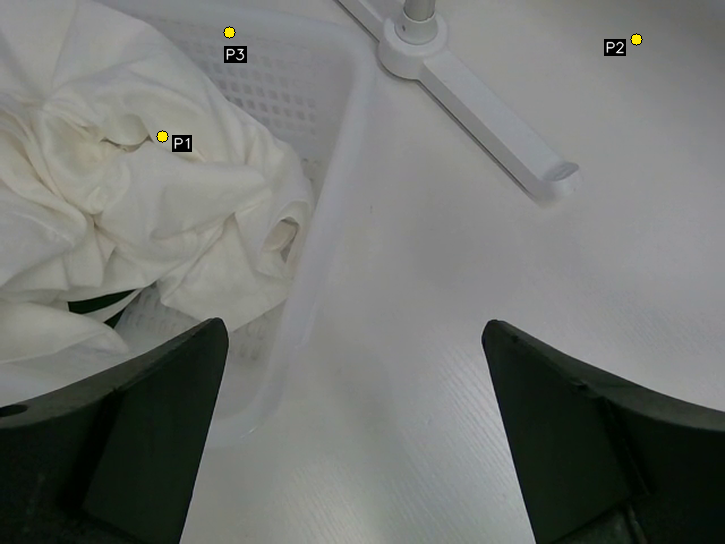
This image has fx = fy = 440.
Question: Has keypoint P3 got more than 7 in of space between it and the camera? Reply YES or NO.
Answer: YES.

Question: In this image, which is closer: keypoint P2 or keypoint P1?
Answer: keypoint P1

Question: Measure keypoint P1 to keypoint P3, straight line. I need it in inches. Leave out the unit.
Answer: 3.4

